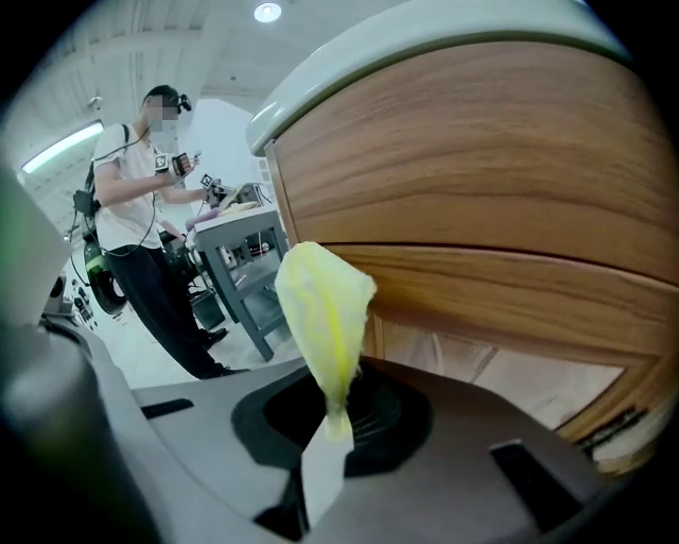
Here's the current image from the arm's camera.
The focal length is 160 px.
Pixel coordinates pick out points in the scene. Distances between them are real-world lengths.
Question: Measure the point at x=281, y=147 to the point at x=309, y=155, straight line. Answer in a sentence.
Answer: It's about 0.9 inches.

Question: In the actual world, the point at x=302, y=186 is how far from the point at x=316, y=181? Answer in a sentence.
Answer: I get 0.4 inches.

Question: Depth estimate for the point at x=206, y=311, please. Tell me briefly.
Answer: Maybe 47.6 inches.

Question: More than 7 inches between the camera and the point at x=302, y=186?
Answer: nope

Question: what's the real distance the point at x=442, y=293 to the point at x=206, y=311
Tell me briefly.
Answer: Roughly 68.3 inches in a straight line.

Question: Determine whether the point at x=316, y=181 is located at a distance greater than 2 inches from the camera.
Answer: yep

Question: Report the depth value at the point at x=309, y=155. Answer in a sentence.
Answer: The camera is 2.7 inches from the point at x=309, y=155.

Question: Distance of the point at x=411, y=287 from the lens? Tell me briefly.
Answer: Roughly 2.8 inches from the viewpoint.

